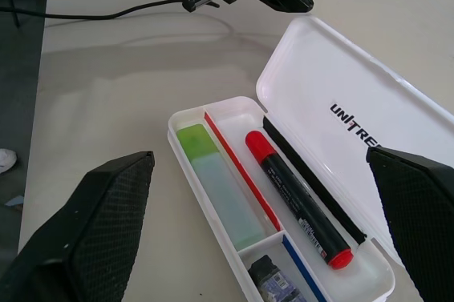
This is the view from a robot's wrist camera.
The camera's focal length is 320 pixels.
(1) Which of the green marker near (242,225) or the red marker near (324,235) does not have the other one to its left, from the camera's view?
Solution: the green marker
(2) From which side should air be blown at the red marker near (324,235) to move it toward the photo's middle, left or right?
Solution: right
